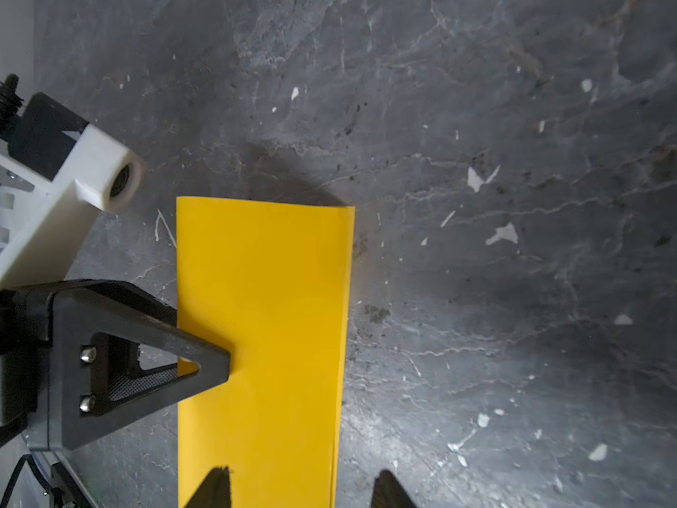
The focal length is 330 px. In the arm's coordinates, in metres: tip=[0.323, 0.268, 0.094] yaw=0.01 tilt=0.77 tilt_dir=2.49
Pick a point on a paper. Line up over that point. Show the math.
Paper: pixel (262, 306)
Spot straight below the gripper: (401, 402)
Gap right in the image ≈ -0.062 m
Gap up in the image ≈ 0.043 m
Image right, in the arm's axes = (cos(yaw), sin(yaw)) = (cos(0.01), sin(0.01)) = (1.000, 0.010)
Image up, in the arm's axes = (-sin(yaw), cos(yaw)) = (-0.010, 1.000)
Move = gap right × image right + gap up × image up = -0.062 × (1.000, 0.010) + 0.043 × (-0.010, 1.000) = (-0.062, 0.042) m
Target = tip + move = (0.323, 0.268) + (-0.062, 0.042) = (0.261, 0.310) m
Length of the move = √((-0.062)² + 0.042²) = 0.075 m
Lined up already (within 0.02 m)? 0.075 ≥ 0.02, so no
